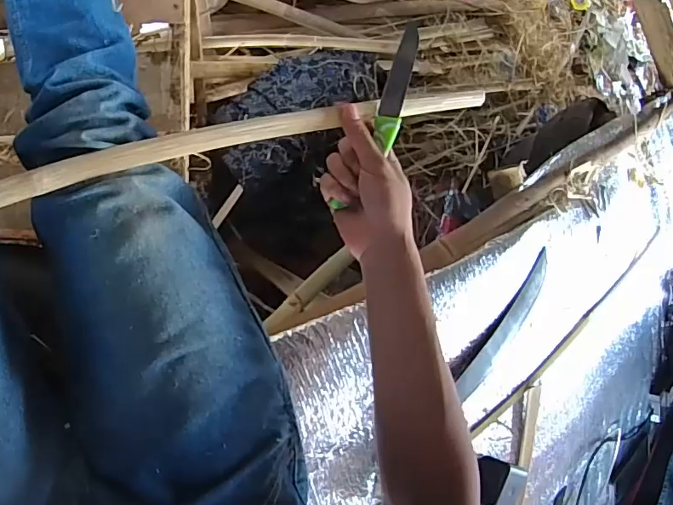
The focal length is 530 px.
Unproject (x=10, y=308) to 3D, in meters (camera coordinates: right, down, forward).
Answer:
(-0.244, 0.041, 0.339)

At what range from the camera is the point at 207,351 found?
1.161 feet

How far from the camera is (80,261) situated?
0.338m

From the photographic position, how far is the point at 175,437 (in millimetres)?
321

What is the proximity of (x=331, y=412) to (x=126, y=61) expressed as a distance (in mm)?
390

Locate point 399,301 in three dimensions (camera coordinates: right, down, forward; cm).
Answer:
(5.2, 3.7, 41.9)

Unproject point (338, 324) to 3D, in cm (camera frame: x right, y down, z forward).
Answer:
(0.3, 7.2, 53.7)

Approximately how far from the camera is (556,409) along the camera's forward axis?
28.00 inches

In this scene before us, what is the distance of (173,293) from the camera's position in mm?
351

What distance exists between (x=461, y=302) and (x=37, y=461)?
0.477m

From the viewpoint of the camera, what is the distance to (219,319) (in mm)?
371

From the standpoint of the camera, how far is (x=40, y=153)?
36.1cm

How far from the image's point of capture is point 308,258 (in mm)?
950

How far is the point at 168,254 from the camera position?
1.183ft
